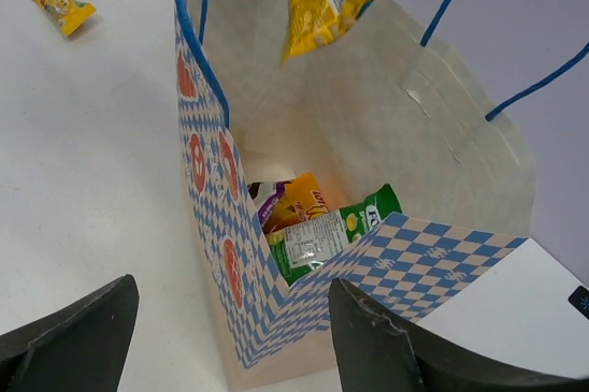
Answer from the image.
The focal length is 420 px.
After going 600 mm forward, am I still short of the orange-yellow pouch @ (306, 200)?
No.
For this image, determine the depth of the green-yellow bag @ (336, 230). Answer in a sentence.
The camera is 416 mm from the green-yellow bag @ (336, 230).
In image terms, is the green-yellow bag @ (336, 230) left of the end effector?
No.
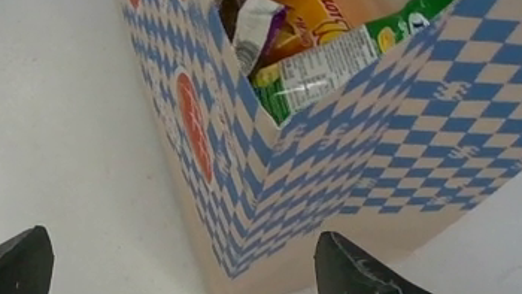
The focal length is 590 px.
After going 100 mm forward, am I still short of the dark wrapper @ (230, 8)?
Yes.
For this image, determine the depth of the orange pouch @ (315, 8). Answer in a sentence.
The camera is 411 mm from the orange pouch @ (315, 8).
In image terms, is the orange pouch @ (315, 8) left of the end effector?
No.
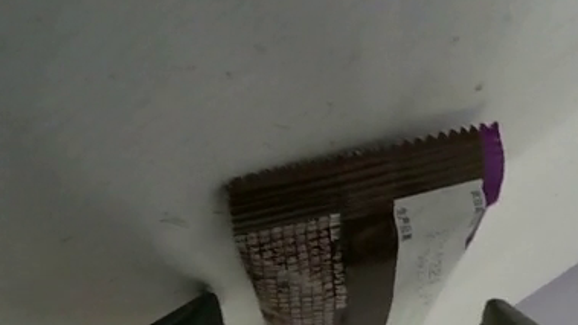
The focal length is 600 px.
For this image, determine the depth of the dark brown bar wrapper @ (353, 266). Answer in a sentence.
The camera is 119 mm from the dark brown bar wrapper @ (353, 266).
